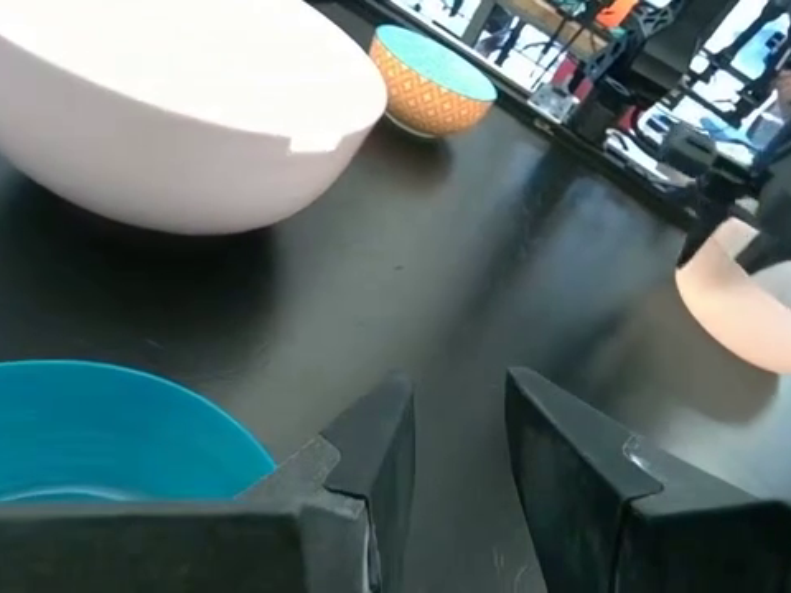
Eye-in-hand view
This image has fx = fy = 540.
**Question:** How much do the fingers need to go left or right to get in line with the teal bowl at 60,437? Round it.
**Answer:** Left 12 cm.

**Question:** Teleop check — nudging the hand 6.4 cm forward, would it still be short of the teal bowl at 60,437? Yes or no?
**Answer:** No.

